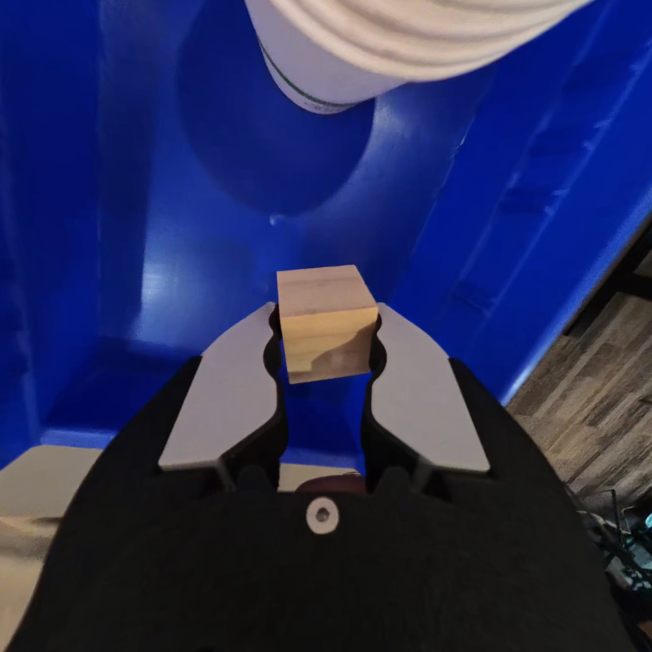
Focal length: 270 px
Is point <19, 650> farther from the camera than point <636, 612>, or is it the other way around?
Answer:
point <636, 612>
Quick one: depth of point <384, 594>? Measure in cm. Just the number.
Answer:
4.1
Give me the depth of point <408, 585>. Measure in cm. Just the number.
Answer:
4.1
